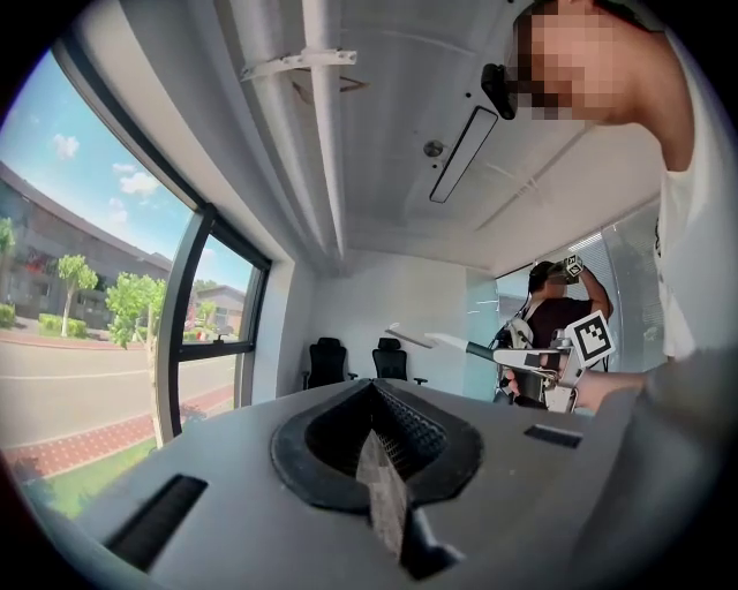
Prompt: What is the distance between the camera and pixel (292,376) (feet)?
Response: 6.4 ft.

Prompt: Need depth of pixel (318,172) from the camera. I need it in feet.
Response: 3.1 ft.

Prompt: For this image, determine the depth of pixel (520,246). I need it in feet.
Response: 8.4 ft.

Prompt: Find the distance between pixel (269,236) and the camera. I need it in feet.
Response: 3.9 ft.

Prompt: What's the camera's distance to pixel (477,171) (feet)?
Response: 5.9 ft.

